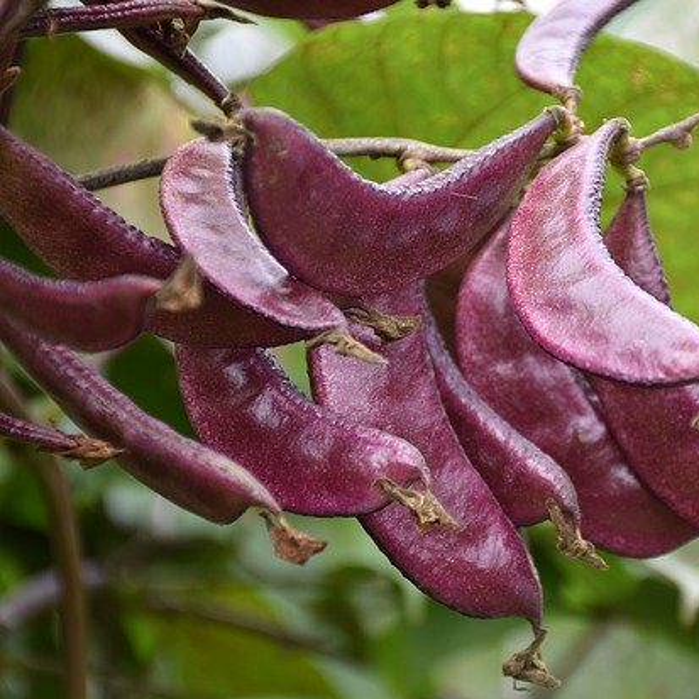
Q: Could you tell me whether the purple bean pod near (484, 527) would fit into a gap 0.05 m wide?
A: yes
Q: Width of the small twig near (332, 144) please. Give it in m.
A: My estimate is 0.003 m.
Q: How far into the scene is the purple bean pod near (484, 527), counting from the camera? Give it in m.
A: Roughly 0.444 m.
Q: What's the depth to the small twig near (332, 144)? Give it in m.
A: Looks like 0.451 m.
